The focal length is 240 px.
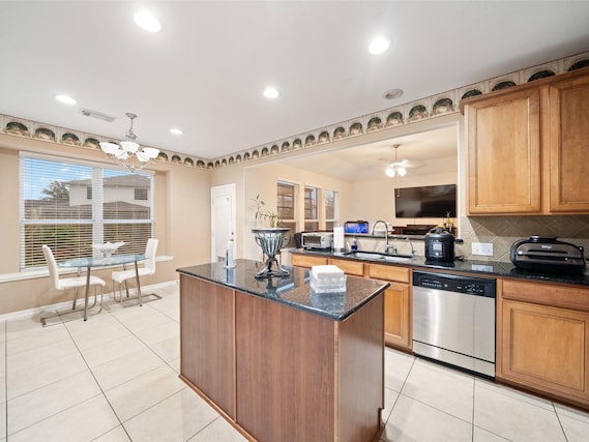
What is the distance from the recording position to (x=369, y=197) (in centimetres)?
761

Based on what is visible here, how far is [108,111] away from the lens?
10.4ft

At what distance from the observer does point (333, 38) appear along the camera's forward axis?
183cm

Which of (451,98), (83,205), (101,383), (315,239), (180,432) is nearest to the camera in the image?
(180,432)

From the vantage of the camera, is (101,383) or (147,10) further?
(101,383)

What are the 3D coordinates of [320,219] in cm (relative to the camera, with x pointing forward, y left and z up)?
(671, -75, 4)

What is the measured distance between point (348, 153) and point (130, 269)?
195 inches

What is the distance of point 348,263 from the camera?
110 inches

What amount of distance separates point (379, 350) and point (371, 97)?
255 cm

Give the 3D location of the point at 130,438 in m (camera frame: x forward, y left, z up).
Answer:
(1.55, 1.00, -1.34)

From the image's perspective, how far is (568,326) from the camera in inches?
62.9

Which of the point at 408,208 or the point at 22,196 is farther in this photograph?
the point at 408,208

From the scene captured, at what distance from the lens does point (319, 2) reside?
152 centimetres

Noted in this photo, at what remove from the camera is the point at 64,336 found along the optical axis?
2.94 meters

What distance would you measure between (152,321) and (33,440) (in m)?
1.78

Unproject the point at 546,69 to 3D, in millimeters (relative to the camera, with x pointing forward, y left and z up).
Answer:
(2037, -2241, 1344)

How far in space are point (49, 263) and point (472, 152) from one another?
16.8ft

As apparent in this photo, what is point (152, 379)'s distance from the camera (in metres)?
2.13

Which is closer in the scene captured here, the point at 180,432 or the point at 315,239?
the point at 180,432

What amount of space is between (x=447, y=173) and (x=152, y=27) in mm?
6616

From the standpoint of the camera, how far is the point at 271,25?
1728mm

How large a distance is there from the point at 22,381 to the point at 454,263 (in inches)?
155

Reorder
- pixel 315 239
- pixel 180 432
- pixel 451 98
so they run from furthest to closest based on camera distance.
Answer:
1. pixel 315 239
2. pixel 451 98
3. pixel 180 432
